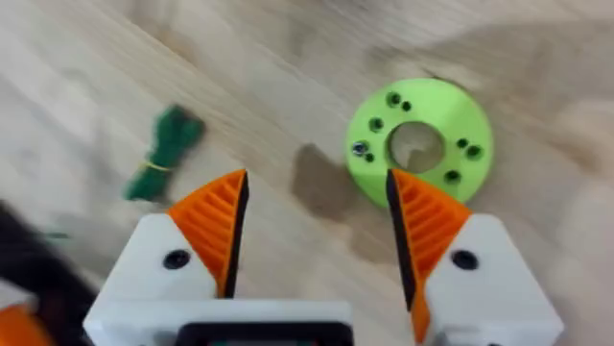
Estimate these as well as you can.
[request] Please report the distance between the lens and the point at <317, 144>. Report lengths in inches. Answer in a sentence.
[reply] The point at <317, 144> has a depth from the camera of 10.5 in.
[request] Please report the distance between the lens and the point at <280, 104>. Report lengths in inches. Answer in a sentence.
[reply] The point at <280, 104> has a depth from the camera of 10.7 in.
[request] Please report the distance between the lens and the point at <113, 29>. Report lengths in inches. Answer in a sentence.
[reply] The point at <113, 29> has a depth from the camera of 12.5 in.
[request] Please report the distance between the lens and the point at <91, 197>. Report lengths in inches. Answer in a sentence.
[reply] The point at <91, 197> has a depth from the camera of 14.4 in.
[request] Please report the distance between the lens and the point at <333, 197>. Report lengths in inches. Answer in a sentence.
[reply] The point at <333, 197> has a depth from the camera of 10.6 in.
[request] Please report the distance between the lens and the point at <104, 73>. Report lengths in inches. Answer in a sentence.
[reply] The point at <104, 73> has a depth from the camera of 13.0 in.
